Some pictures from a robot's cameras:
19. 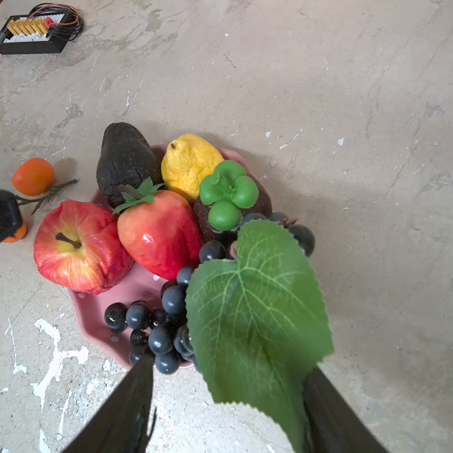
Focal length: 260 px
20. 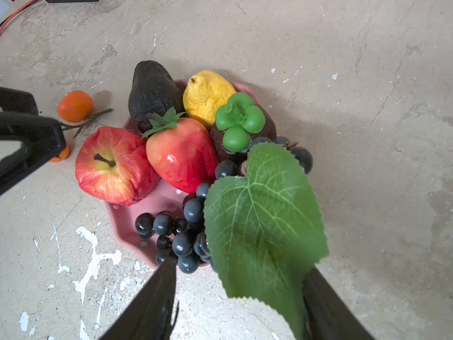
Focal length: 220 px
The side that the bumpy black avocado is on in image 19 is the left.
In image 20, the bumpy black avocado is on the left.
